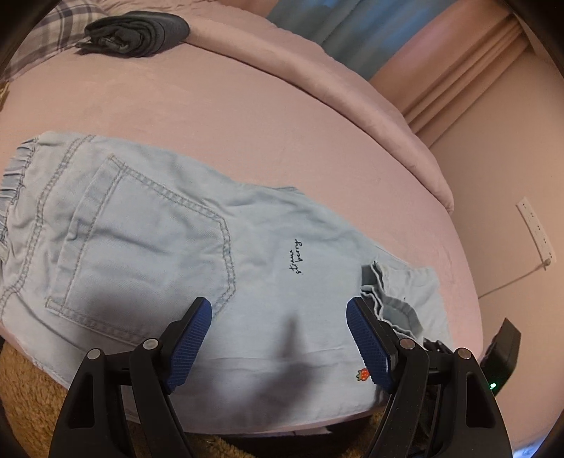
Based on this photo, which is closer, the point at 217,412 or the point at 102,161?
the point at 217,412

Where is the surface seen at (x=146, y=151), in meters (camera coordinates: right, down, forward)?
(-0.108, -0.064, 0.144)

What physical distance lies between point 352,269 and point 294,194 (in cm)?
9.7

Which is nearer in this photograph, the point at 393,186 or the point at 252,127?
the point at 252,127

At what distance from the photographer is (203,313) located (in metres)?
0.096

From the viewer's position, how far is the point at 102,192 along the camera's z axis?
4.36 inches

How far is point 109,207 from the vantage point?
0.111 m

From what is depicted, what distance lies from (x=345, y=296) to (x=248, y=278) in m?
0.096

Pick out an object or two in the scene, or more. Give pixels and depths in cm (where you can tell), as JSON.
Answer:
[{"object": "pink bed", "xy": [247, 123], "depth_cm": 28.5}, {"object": "socket strip", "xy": [535, 229]}, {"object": "leg hems", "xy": [396, 293]}]

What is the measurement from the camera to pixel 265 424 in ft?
0.324

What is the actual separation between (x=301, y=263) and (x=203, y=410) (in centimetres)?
13.7

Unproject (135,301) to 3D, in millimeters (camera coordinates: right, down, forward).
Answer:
(-86, 42, 102)

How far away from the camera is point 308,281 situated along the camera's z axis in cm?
17.8

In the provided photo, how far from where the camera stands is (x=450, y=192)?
76.7cm

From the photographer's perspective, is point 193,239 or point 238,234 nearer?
point 193,239

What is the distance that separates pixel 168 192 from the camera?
0.140m

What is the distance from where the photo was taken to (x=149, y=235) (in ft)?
0.403

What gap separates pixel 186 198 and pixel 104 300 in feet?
0.298
